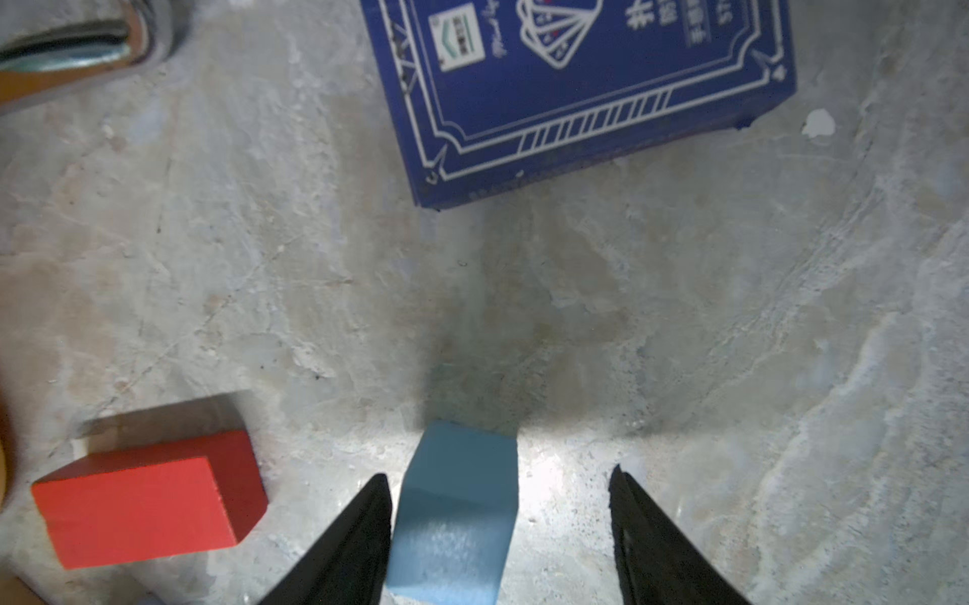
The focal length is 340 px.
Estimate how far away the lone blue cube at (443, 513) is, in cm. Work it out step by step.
Physical size ~ 2.8 cm
Opposite edges: (398, 503), (513, 529)
Size in pixels = sqrt((513 - 398)**2 + (529 - 503)**2) = 118 px
Depth = focal length * physical size / size in pixels = 340 * 2.8 / 118 = 8.1 cm
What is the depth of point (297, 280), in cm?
10.6
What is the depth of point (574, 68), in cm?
7.6
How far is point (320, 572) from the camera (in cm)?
6.4
